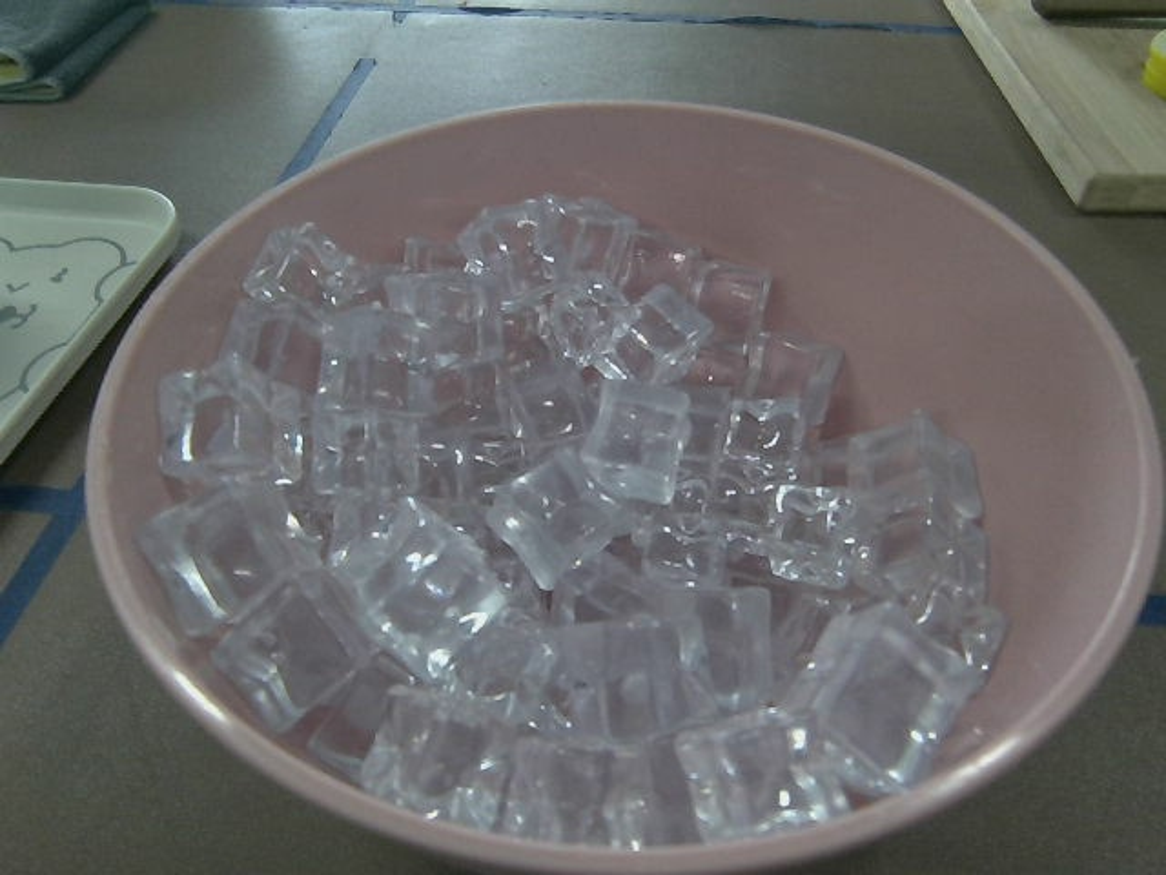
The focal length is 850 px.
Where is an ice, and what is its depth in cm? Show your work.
Pixel: (633, 445)
Endpoints: (591, 429), (679, 452)
Size in pixels = √((679 − 591)² + (452 − 429)²) = 91 px
Actual size ≈ 2.2 cm
Distance = focal length × actual size ÷ size in pixels = 850 × 2.2 ÷ 91 = 20.5 cm
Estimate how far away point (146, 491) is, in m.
0.16
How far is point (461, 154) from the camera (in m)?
0.23
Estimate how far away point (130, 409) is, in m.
0.16
